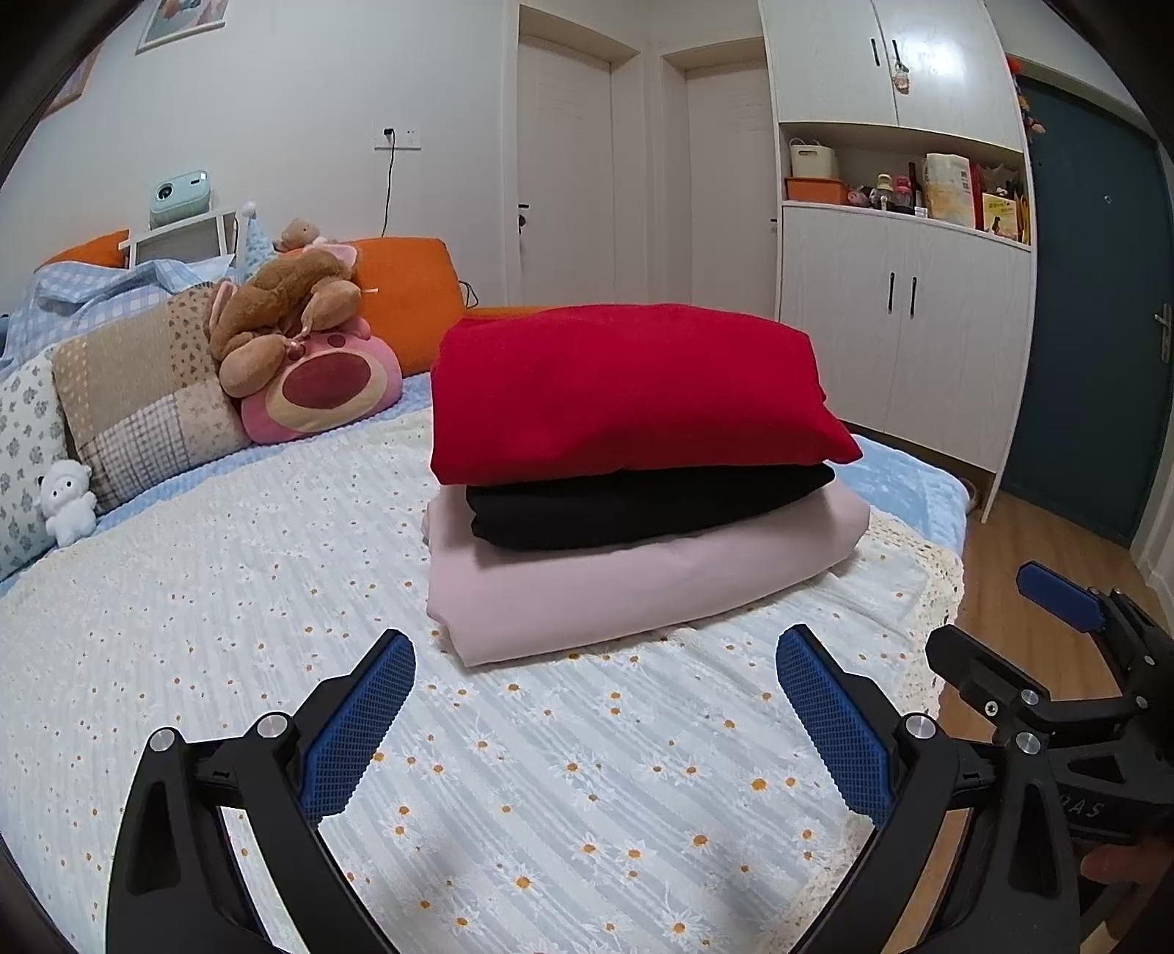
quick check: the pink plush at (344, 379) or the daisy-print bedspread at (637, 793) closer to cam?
the daisy-print bedspread
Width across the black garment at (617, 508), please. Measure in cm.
3.7 centimeters
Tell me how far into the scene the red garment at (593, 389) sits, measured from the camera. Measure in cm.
23.1 centimeters
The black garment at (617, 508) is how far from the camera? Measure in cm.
24.4 centimeters
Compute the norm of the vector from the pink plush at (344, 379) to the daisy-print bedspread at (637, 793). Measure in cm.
81.7 centimeters
